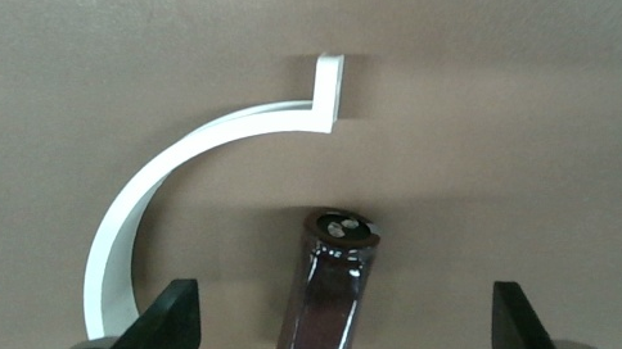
How far should I advance the hand so its fingertips are level with the dark cylindrical electrolytic capacitor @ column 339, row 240? Measure in m.
=> About 0.017 meters.
What's the planar correction from the current tool axis to the dark cylindrical electrolytic capacitor? Measure in m.
=> 0.003 meters left, then 0.018 meters up.
